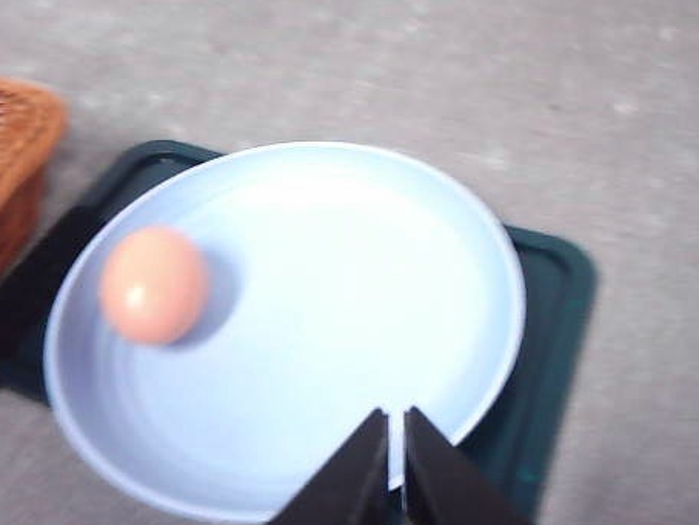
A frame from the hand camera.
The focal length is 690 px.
Question: How far is pixel (570, 484) to pixel (485, 436)? Report lengths in meters.
Answer: The real-world distance between pixel (570, 484) and pixel (485, 436) is approximately 0.037 m.

Question: Say the depth of pixel (421, 416). Report lengths in meters.
Answer: Pixel (421, 416) lies at roughly 0.119 m from the camera.

Question: Along the viewing direction, how far away is pixel (567, 287)? Report lengths in meters.
Answer: From where the picture was taken, pixel (567, 287) is about 0.318 m away.

Question: Say whether pixel (591, 153) sits closer to the lens than pixel (485, 436) does. Yes or no?
Answer: No

